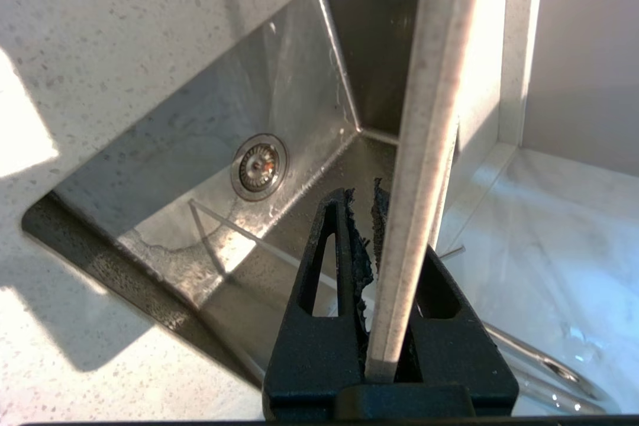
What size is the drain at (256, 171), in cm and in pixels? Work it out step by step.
Physical size ≈ 11.4 cm
Edges: (244, 198), (273, 136)
Size in pixels = sqrt((273 - 244)^2 + (198 - 136)^2) = 68 px
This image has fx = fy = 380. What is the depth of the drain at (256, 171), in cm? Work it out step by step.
Depth = focal length * physical size / size in pixels = 380 * 11.4 / 68 = 63.7 cm
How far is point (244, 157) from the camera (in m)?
0.606
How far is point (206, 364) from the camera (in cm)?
39.0
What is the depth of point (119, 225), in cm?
49.4
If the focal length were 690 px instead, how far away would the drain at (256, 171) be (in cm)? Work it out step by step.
Depth = focal length * physical size / size in pixels = 690 * 11.4 / 68 = 115.7 cm
